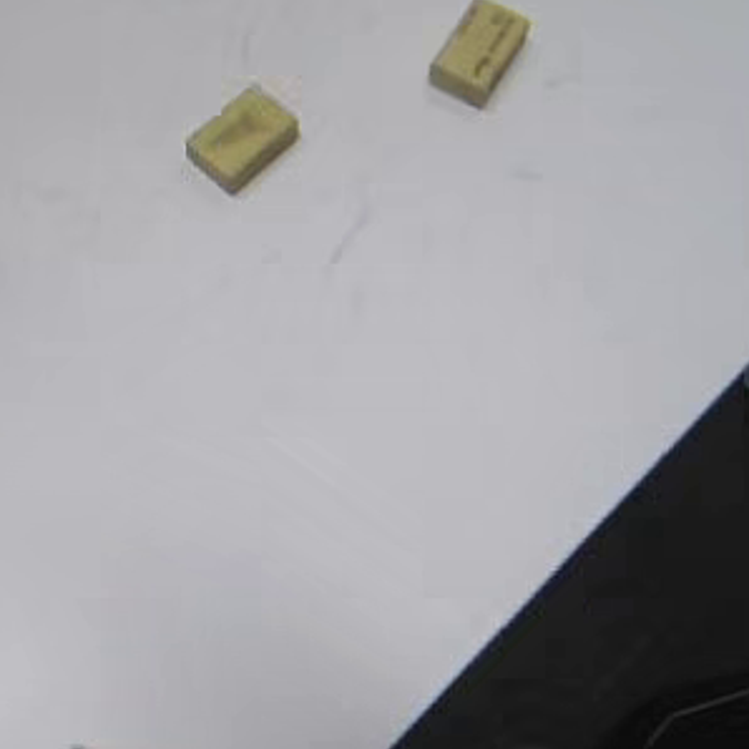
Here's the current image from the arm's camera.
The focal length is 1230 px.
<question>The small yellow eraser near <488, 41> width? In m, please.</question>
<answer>Somewhere near 0.022 meters.</answer>
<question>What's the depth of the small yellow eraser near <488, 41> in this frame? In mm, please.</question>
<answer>411 millimeters or so.</answer>
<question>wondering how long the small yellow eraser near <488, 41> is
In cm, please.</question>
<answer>3.3 centimeters, roughly.</answer>
